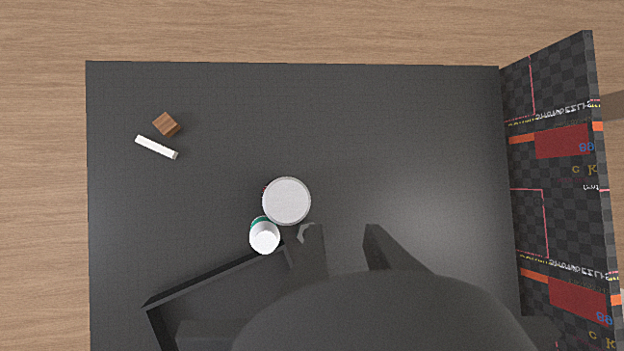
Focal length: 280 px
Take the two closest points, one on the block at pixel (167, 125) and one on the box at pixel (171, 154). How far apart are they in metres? 0.016 metres
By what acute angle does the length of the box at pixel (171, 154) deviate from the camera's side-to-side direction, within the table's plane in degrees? 25°
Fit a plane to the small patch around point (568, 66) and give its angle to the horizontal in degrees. 90°
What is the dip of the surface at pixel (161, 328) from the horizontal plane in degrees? 89°
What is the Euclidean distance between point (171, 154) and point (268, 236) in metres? 0.217 metres
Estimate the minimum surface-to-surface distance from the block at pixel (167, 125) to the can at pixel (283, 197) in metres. 0.172 metres
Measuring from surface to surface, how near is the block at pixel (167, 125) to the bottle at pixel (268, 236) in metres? 0.198 metres
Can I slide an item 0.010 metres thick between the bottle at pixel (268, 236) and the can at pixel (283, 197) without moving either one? no
